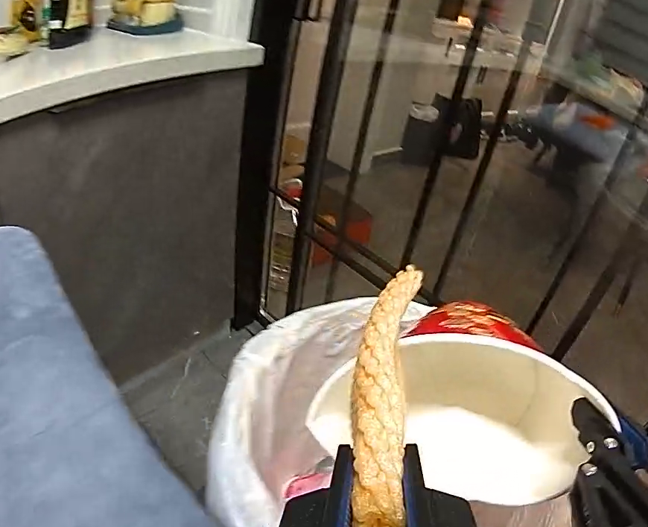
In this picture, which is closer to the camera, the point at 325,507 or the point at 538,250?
the point at 325,507

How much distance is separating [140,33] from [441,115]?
68.8 centimetres

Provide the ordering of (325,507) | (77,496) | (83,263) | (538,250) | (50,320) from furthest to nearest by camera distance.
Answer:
1. (83,263)
2. (538,250)
3. (50,320)
4. (77,496)
5. (325,507)

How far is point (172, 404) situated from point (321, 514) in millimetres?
1107

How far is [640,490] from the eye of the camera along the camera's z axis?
128 mm

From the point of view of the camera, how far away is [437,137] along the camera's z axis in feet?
2.200

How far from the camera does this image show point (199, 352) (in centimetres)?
121.6

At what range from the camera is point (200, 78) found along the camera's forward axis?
30.67 inches

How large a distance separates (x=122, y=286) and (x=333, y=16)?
65.8 centimetres

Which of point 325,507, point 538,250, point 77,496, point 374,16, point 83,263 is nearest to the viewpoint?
point 325,507

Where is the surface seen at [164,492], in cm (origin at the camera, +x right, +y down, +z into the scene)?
(-9.2, 12.1, 21.9)

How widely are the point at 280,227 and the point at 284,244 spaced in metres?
0.043

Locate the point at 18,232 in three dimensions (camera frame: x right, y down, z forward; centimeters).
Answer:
(-30.4, -4.4, 38.3)

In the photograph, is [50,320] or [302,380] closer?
[50,320]

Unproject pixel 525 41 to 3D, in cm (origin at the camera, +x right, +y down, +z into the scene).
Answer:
(25.1, -30.5, 51.5)

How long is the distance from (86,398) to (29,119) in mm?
548

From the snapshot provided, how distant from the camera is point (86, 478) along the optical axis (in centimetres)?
21.4

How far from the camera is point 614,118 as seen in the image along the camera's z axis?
46.4 centimetres

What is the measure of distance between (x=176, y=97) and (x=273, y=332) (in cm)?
61.5

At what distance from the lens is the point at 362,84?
750 millimetres

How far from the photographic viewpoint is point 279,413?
1.081ft

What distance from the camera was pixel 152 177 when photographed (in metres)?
0.825

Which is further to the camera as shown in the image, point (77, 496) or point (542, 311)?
point (542, 311)
